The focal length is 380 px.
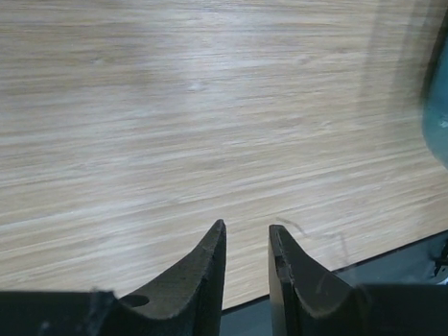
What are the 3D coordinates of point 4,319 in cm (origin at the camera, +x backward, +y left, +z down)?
(-3.3, 1.9, 1.3)

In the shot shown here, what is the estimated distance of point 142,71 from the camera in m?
0.187

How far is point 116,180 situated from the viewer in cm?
21.3

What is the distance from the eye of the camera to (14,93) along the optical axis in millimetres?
170

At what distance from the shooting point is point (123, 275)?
0.253 meters

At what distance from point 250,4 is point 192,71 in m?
0.044

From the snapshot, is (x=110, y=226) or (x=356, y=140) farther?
(x=356, y=140)

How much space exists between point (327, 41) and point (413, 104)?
110 mm

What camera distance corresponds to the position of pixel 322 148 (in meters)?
0.267

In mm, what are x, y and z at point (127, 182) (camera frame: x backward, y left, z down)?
(-216, 53, 8)

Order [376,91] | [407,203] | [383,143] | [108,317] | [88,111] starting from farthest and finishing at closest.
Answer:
[407,203] → [383,143] → [376,91] → [88,111] → [108,317]

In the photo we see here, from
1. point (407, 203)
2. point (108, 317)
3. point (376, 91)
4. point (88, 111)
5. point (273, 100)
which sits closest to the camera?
point (108, 317)

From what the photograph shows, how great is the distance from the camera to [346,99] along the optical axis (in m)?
0.251

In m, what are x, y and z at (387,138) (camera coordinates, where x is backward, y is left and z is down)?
(-0.291, -0.130, -0.024)

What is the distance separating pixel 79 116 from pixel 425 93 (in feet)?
0.809

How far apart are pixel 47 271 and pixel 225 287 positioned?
0.137 metres

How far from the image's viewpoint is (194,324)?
0.058 m

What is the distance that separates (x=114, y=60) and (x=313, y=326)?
0.163m

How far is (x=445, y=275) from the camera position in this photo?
488 millimetres

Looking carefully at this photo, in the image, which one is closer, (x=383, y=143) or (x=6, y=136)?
(x=6, y=136)

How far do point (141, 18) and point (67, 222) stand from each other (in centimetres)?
11.6

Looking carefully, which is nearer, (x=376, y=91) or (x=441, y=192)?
(x=376, y=91)

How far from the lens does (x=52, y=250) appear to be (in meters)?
0.220
